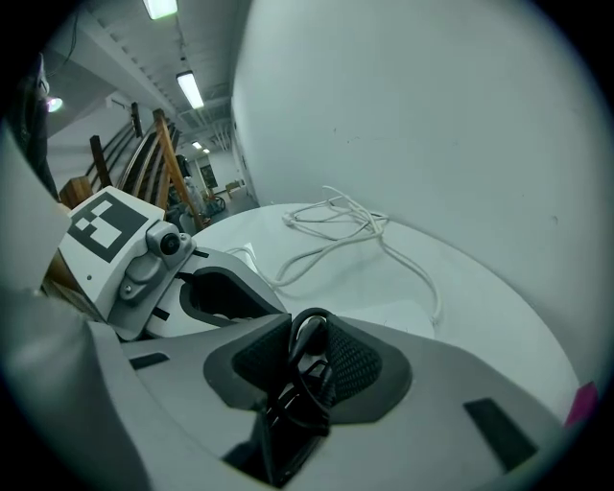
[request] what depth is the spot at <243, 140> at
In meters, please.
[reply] 1.880 m
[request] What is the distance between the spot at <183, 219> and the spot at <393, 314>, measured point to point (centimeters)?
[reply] 269.9 cm
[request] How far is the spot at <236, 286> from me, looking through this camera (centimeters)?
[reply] 11.5 cm
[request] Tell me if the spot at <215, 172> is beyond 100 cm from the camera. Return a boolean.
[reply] true
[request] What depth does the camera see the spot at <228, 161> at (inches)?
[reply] 138.7 in
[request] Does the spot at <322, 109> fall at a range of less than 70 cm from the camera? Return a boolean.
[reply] true
